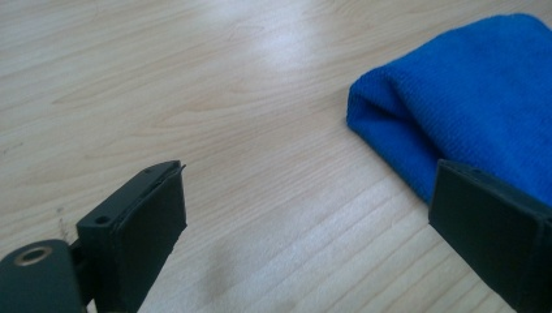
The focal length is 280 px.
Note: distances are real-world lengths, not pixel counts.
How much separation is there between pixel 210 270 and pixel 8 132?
15.2 centimetres

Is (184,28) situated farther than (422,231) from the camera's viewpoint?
Yes

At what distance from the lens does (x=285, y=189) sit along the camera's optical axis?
14.7 cm

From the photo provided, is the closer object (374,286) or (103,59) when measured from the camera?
(374,286)

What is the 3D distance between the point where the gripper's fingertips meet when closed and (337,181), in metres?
0.043

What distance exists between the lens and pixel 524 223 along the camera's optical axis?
0.062 m

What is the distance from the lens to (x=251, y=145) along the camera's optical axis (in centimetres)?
16.2

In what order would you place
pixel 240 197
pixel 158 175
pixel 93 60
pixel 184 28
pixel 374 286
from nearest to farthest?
1. pixel 158 175
2. pixel 374 286
3. pixel 240 197
4. pixel 93 60
5. pixel 184 28

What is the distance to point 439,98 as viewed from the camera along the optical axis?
13.4 centimetres

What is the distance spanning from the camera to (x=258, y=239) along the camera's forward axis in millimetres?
133

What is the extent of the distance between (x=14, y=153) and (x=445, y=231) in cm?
21.5

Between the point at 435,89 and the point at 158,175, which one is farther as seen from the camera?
the point at 435,89

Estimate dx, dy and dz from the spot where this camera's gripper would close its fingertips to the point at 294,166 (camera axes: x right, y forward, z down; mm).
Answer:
(0, 41, -2)

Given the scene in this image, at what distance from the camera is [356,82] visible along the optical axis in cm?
15.3

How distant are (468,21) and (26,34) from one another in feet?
1.164

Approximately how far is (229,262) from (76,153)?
110mm

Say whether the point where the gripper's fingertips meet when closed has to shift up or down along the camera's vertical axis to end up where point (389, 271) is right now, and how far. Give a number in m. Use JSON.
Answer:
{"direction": "down", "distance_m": 0.044}

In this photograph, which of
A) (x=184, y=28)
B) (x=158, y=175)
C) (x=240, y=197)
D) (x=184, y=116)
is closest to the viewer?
(x=158, y=175)

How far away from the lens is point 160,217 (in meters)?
0.076

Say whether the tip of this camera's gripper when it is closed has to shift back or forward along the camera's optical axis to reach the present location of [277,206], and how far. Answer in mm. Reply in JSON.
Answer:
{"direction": "forward", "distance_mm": 28}

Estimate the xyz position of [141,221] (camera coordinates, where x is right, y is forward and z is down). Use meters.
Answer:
(-0.032, 0.067, 0.015)

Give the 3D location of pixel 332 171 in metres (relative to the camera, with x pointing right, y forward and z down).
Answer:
(0.030, 0.152, 0.008)

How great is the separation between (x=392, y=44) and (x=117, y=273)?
0.224 meters

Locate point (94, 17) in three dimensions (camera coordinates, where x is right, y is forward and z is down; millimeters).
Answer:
(-153, 235, -116)

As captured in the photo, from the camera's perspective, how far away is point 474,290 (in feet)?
0.395

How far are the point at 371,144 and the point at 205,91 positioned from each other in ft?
0.361

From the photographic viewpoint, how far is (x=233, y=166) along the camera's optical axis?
15.5 centimetres
